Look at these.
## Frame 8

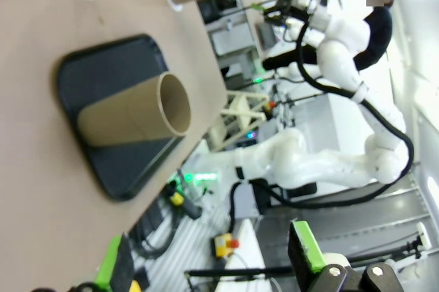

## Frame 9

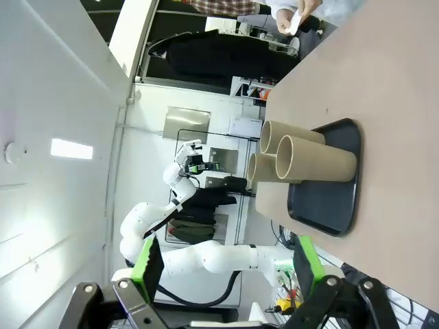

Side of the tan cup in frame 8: left.
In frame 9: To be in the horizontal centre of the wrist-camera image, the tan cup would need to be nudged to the left.
